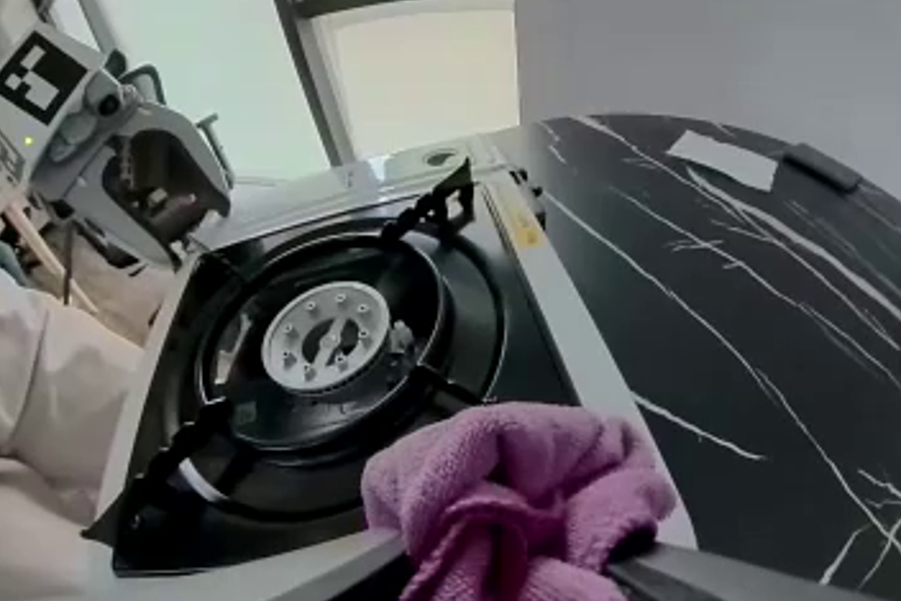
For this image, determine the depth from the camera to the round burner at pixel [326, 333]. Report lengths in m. 0.193 metres
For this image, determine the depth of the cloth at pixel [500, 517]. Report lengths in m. 0.084 metres
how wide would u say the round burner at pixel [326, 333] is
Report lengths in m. 0.070 metres
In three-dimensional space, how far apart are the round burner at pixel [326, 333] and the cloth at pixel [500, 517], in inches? 5.8 inches
